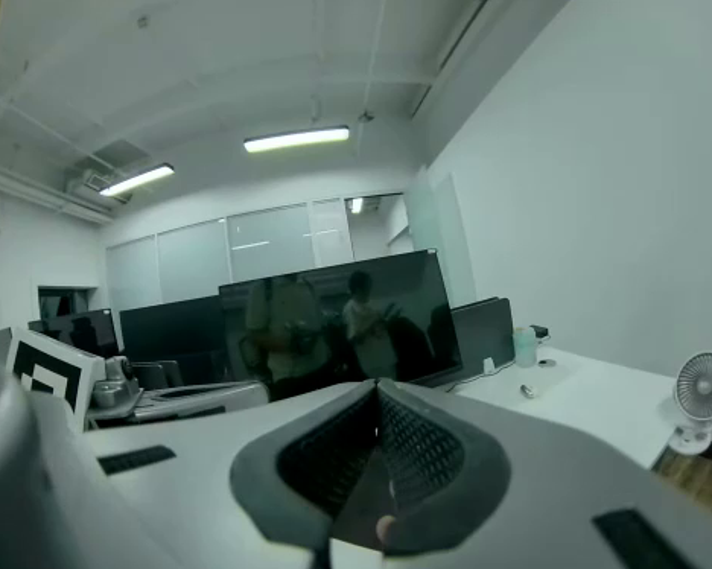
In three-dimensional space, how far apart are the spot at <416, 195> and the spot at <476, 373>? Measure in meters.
2.53 meters
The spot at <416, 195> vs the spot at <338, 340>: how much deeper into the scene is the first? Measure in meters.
2.16 meters
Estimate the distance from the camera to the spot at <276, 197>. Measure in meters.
2.90 meters
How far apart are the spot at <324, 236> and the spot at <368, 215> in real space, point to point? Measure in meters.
0.77 meters
